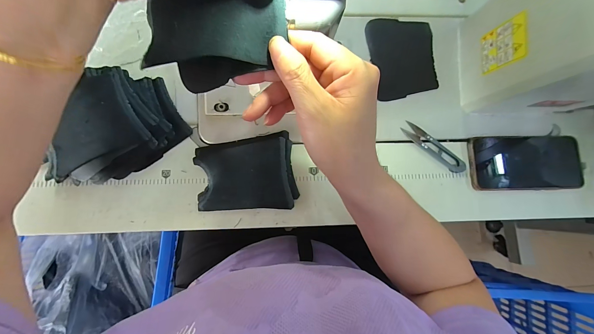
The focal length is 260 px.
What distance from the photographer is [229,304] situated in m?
0.191

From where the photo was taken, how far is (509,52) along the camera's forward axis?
289 mm

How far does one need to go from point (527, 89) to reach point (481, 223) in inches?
41.60

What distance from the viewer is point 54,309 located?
59.9 centimetres

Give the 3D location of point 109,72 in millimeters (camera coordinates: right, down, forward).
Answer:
(-226, -114, 310)

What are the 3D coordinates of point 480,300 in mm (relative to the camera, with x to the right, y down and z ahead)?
(195, 142, 272)

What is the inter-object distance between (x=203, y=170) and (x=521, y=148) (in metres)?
0.604

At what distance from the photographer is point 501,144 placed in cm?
56.1

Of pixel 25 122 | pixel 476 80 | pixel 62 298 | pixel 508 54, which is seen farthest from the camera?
pixel 62 298

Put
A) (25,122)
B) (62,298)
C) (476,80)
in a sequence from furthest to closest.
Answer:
(62,298)
(476,80)
(25,122)

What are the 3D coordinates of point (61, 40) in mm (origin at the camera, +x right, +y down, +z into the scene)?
(-141, -76, 153)

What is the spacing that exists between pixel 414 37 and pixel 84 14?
0.376 metres

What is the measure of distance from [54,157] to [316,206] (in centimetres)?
31.7

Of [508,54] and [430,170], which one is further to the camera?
[430,170]

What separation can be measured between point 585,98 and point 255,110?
0.397 m

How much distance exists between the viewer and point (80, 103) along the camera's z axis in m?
0.301

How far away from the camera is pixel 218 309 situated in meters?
0.188

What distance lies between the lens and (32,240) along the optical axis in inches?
25.20

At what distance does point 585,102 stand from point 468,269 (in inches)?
10.51

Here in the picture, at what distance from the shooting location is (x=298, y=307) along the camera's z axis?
0.202 metres

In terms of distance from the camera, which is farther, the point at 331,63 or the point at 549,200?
the point at 549,200

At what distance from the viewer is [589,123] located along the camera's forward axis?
376 mm

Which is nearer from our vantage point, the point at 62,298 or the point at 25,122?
the point at 25,122
